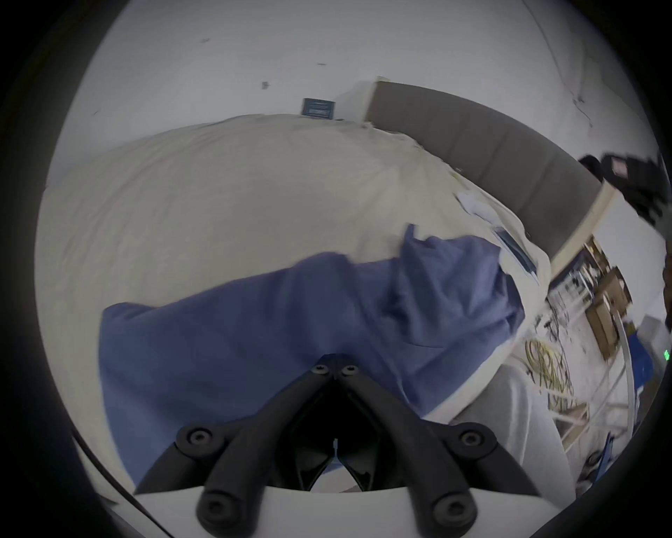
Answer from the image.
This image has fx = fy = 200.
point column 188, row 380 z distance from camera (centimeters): 9.7
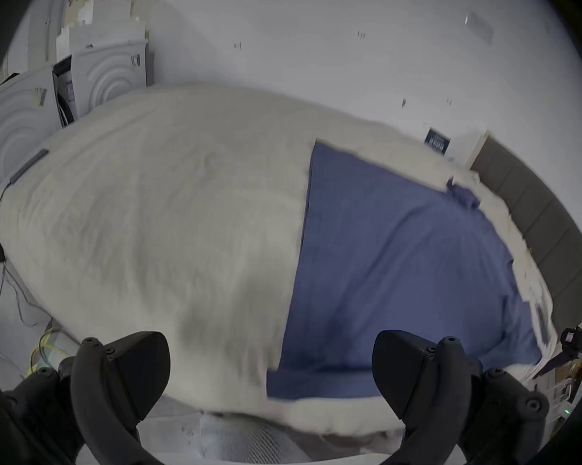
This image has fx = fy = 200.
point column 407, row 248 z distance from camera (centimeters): 30.4
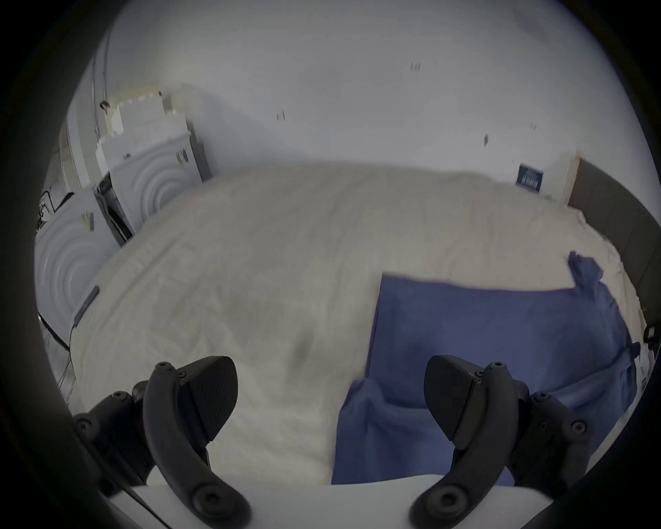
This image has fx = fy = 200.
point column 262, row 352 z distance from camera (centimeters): 19.6
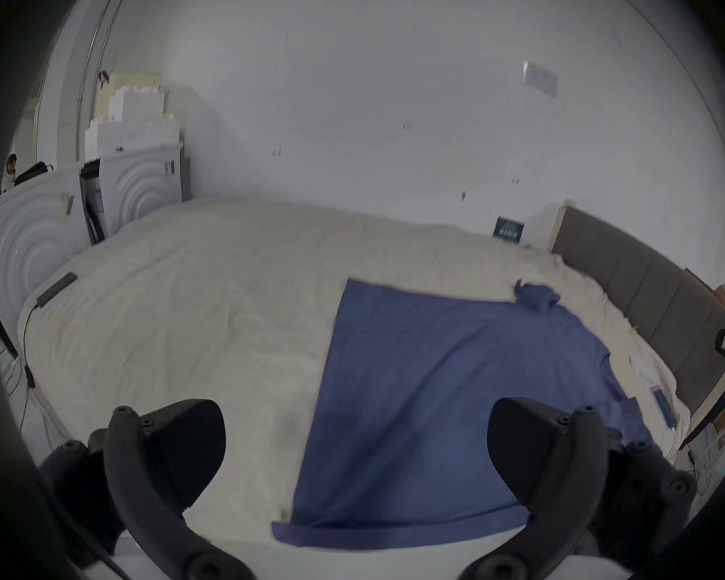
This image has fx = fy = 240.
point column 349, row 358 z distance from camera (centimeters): 35.0
